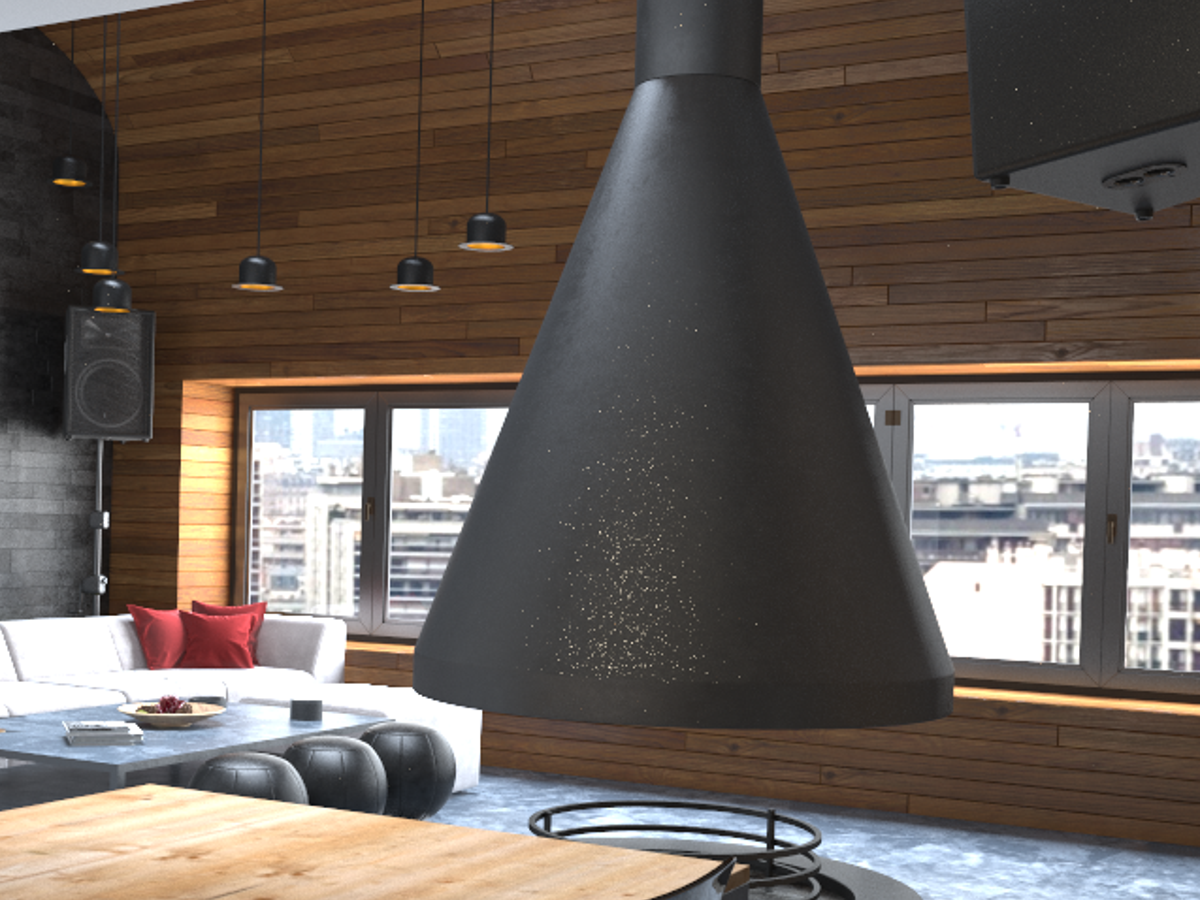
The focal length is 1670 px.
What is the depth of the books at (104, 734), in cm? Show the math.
Edges: (67, 733), (143, 732)
Real size ≈ 26.4 cm
Size in the image = √((143 − 67)² + (733 − 732)²) = 76 px
Depth = focal length × real size ÷ size in the image = 1670 × 26.4 ÷ 76 = 580.1 cm
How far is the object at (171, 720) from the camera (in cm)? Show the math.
Edges: (120, 713), (226, 710)
Real size ≈ 39.5 cm
Size in the image = √((226 − 120)² + (713 − 710)²) = 106 px
Depth = focal length × real size ÷ size in the image = 1670 × 39.5 ÷ 106 = 622.3 cm
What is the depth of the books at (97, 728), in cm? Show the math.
Edges: (65, 730), (139, 728)
Real size ≈ 25.3 cm
Size in the image = √((139 − 65)² + (730 − 728)²) = 74 px
Depth = focal length × real size ÷ size in the image = 1670 × 25.3 ÷ 74 = 571.0 cm
